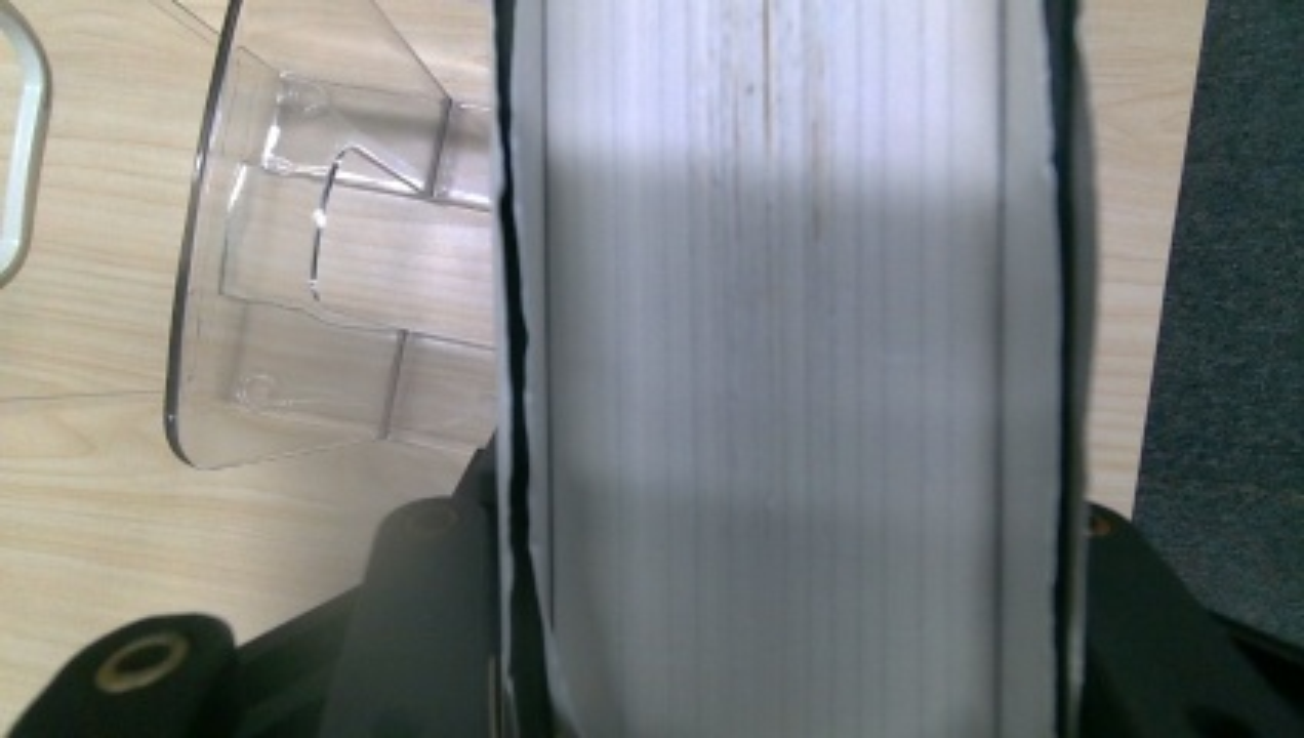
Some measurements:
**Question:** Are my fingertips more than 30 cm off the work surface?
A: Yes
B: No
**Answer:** B: No

